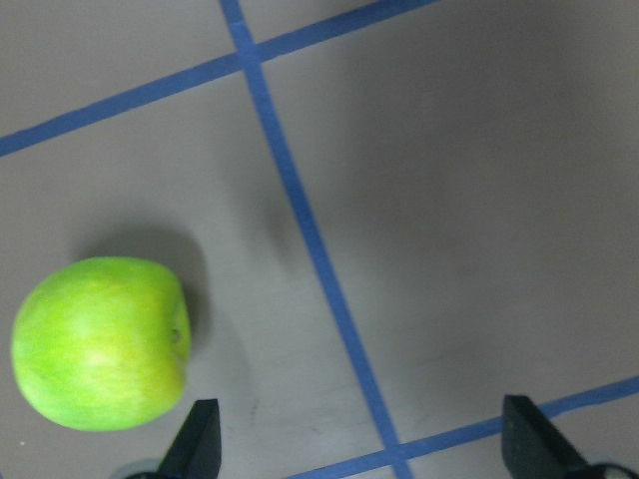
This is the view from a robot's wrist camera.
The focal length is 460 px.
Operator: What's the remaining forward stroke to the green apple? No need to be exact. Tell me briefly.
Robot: Roughly 4 cm.
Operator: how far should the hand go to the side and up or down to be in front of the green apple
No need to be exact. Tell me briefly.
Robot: 11 cm left and 1 cm up to line up with the green apple.
